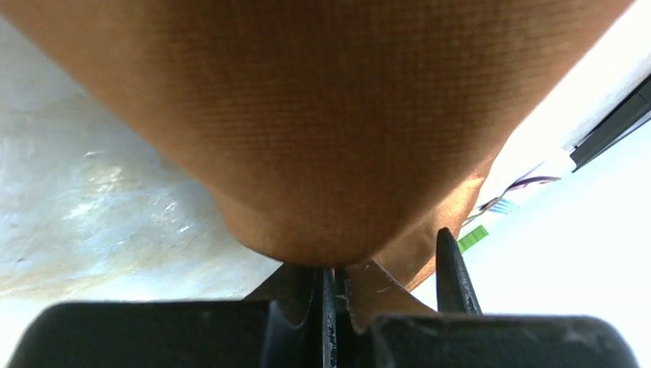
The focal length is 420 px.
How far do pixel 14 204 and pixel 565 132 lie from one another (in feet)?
1.226

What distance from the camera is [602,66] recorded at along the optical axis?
8.54 inches

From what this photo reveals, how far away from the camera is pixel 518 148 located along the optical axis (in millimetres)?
277

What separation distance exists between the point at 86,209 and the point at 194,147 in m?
0.025

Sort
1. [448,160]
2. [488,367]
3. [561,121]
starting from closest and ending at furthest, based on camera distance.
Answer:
[488,367], [448,160], [561,121]

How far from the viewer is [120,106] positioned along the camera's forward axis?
0.192 feet

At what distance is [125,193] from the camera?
3.05 inches

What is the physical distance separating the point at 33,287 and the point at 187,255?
0.037 metres

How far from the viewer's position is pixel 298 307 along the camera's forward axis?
0.240 feet

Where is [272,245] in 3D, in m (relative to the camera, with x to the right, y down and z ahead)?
(-0.012, 0.014, 0.096)

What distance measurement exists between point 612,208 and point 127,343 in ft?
2.859

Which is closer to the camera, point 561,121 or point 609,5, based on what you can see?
point 609,5

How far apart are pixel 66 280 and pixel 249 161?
54 millimetres

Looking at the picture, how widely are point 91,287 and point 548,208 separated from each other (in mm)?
829

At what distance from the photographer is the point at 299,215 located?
0.277ft

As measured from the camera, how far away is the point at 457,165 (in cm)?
7.6

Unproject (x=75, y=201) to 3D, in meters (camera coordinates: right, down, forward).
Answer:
(-0.043, 0.003, 0.071)

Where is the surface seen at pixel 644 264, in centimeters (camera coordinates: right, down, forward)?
(54.9, 13.9, 70.1)

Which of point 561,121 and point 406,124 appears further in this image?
point 561,121

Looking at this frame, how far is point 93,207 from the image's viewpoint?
7.5cm

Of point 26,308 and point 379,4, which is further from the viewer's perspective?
point 26,308

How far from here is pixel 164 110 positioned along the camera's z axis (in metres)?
0.060

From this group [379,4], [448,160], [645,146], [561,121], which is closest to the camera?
[379,4]
